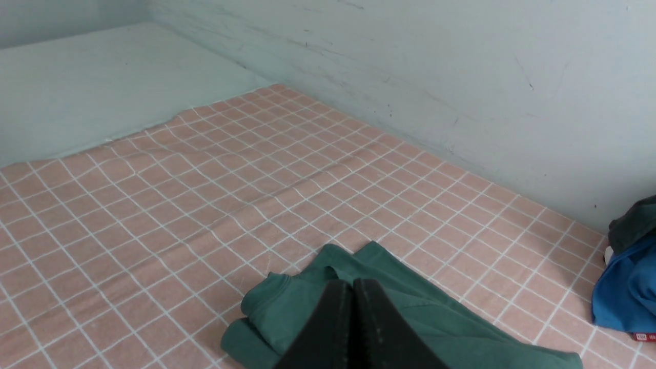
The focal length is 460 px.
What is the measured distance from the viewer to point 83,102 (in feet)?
3.26

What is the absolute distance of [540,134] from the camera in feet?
2.50

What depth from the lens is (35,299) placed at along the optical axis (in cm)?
55.8

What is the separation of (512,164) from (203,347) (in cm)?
58.8

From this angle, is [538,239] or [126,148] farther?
[126,148]

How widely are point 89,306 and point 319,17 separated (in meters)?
0.71

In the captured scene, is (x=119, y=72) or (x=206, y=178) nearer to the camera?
(x=206, y=178)

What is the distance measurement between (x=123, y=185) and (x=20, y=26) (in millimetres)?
878

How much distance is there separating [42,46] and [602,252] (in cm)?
138.7

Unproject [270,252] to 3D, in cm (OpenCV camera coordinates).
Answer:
(-9.4, 8.4, 65.3)

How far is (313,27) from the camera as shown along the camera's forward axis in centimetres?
100.9

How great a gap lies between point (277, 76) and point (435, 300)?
0.77 m

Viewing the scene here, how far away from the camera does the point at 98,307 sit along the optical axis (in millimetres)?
554

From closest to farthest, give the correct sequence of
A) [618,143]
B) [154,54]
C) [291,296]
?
[291,296] → [618,143] → [154,54]

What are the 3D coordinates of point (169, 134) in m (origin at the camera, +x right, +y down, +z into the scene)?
(-0.325, -0.113, 0.898)

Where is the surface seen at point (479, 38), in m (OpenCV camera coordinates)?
(0.231, -0.253, 0.762)

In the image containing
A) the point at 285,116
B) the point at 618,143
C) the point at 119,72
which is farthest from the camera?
the point at 119,72

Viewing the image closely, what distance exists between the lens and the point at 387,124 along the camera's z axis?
97.9cm

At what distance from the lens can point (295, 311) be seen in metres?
0.53

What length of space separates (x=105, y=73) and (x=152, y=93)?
6.75 inches

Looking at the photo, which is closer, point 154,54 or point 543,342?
point 543,342

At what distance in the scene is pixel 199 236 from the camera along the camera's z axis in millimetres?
668

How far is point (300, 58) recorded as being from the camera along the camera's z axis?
3.546 ft
